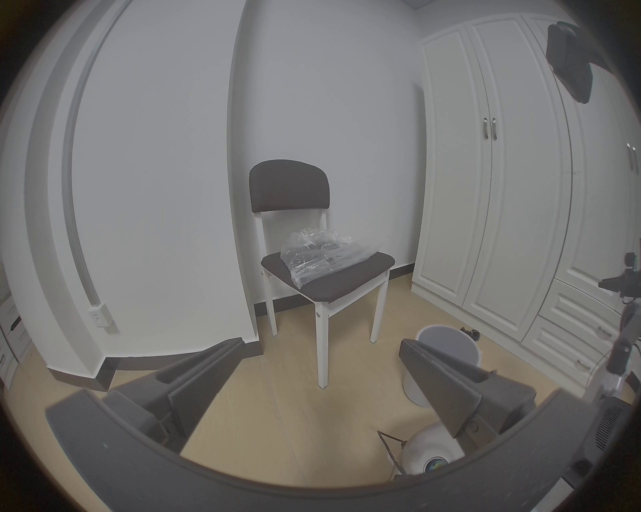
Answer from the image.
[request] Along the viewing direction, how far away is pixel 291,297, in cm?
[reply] 101.0
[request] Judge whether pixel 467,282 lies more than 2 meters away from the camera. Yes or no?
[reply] No.
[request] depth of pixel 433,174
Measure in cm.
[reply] 85.1
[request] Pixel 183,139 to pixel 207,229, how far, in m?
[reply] 0.286
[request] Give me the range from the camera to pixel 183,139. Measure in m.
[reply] 0.359
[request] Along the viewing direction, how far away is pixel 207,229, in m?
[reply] 0.476
